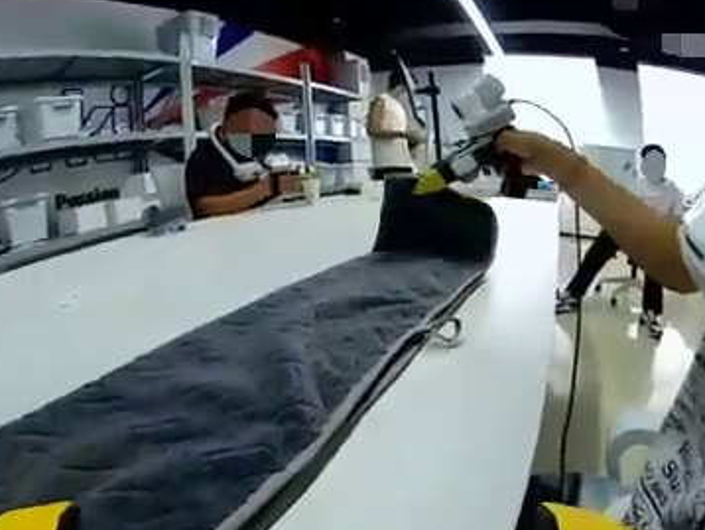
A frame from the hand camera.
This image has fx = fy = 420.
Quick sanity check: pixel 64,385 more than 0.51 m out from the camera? no
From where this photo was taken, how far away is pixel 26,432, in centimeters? 17.3
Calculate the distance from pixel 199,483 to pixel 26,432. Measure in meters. 0.126
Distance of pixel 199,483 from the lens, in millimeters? 155
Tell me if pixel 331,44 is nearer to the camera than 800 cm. yes
